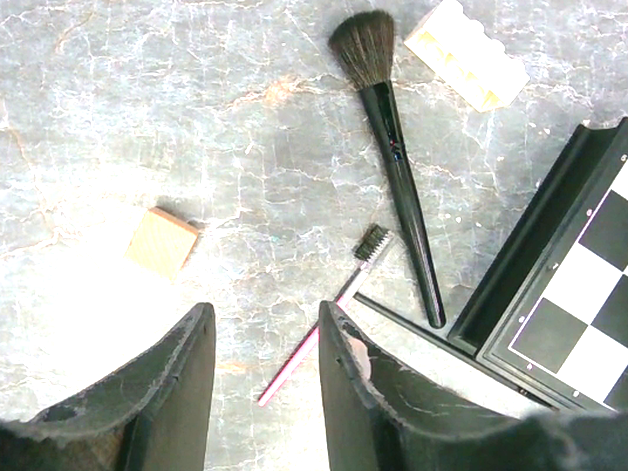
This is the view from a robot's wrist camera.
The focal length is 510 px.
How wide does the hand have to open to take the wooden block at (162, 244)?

3.1 cm

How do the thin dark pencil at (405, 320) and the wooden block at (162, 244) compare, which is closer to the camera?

the wooden block

